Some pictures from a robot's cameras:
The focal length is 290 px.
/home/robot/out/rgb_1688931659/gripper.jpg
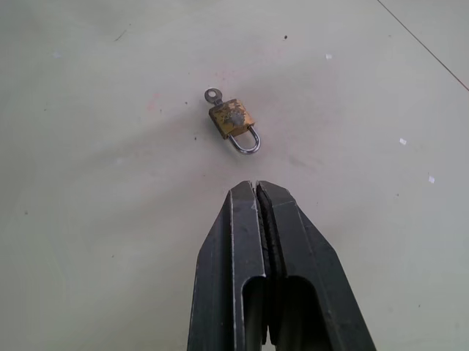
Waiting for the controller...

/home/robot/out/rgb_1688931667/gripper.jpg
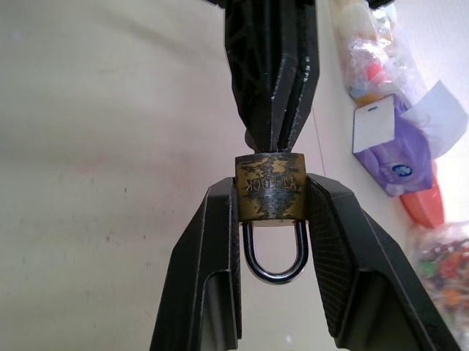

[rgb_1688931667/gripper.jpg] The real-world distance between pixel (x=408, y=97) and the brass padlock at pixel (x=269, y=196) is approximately 0.38 m.
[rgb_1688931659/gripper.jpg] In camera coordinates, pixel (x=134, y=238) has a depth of 0.15 m.
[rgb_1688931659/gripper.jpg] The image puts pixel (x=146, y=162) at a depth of 0.18 m.
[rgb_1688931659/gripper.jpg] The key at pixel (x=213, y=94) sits 0.20 m from the camera.
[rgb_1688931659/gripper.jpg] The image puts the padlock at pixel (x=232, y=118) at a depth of 0.19 m.
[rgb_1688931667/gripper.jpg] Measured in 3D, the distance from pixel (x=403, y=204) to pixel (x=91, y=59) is 0.47 m.
